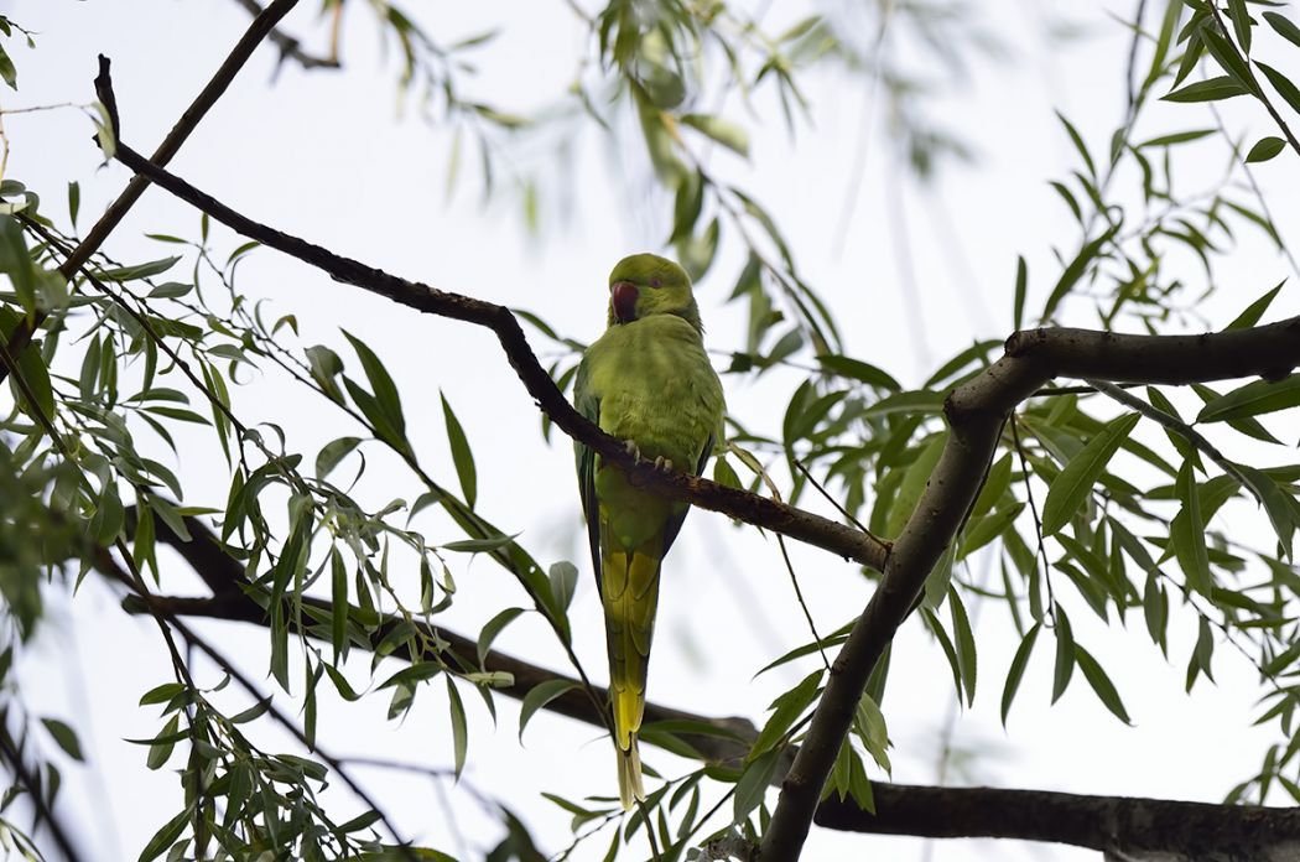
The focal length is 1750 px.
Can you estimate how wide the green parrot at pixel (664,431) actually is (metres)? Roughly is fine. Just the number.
0.1

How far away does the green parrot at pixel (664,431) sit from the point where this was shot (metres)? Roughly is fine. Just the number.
1.3

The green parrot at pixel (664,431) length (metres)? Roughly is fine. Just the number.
0.4

